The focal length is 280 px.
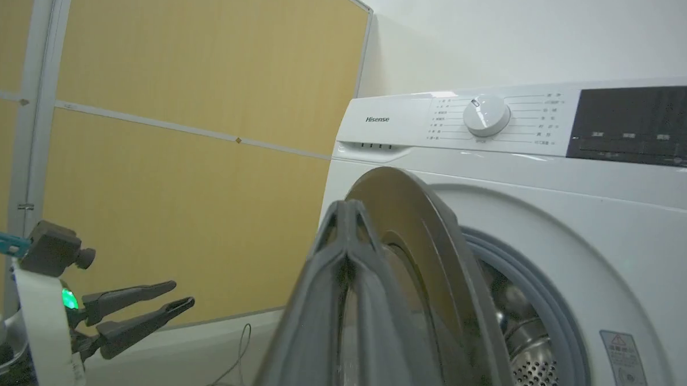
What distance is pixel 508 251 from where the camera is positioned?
1.167 ft

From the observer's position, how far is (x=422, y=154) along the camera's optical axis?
44.6 centimetres

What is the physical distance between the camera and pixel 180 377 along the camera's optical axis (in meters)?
0.832

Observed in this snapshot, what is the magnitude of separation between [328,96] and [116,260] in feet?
3.160

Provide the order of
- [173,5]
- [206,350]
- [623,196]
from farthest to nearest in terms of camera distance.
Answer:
[206,350]
[173,5]
[623,196]

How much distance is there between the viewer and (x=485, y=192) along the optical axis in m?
0.382

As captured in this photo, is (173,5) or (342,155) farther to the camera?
(173,5)

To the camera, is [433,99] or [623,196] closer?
[623,196]

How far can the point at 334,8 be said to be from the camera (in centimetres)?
114.9

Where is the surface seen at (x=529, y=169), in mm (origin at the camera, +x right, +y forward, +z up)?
(228, 343, 29)

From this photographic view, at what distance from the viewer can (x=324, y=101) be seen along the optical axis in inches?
47.42

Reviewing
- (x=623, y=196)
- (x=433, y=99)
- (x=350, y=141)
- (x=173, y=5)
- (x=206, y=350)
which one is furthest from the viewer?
(x=206, y=350)

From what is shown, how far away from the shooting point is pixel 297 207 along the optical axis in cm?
122.6

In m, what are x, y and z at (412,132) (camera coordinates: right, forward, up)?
(0.113, 0.467, 0.099)

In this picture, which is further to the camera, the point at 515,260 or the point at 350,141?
the point at 350,141

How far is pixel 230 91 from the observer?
37.49 inches

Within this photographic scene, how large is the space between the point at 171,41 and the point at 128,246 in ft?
2.103

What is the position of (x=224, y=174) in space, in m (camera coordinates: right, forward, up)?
(-0.426, 1.000, 0.066)

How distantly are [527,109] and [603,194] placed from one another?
0.135 metres

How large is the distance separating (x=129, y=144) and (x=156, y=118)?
0.354 feet

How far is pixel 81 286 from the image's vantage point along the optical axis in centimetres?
78.8

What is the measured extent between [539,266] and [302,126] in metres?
0.991

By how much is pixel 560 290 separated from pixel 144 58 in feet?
3.505
